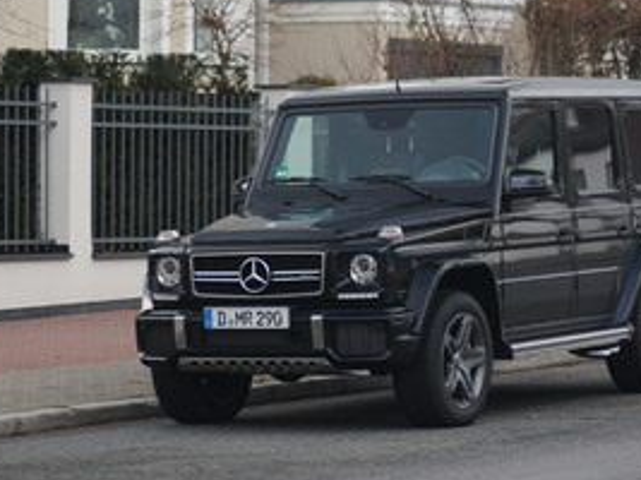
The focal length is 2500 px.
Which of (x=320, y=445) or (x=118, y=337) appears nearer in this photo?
(x=320, y=445)

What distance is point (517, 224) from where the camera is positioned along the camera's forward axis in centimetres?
1533

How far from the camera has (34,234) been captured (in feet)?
75.4

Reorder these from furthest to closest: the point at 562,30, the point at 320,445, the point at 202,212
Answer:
the point at 562,30
the point at 202,212
the point at 320,445

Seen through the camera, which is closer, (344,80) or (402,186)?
(402,186)

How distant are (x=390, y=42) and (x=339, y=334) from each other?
54.6 feet

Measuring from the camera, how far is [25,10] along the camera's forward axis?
27679mm

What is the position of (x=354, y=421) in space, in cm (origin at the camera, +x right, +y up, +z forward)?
(21, -112, 1551)

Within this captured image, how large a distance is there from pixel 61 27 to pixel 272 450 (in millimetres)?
15044

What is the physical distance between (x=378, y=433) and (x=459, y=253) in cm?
116

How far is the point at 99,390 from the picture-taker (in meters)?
16.7

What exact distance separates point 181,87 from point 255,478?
1300 centimetres

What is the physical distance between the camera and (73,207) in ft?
75.9

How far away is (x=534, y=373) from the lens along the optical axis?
62.1 ft

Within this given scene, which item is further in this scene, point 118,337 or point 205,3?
point 205,3

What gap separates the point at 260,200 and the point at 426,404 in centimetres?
199

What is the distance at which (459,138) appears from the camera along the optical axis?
51.0ft

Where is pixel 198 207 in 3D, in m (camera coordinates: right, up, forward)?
(-1.21, 0.32, 24.79)

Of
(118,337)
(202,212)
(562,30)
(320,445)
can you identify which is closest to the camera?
(320,445)

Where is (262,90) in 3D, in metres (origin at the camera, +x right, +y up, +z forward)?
(-0.59, 1.53, 25.43)

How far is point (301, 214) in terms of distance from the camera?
1514 cm

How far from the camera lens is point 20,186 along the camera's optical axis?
22.8 m

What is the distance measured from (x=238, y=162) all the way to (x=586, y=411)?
32.6 feet
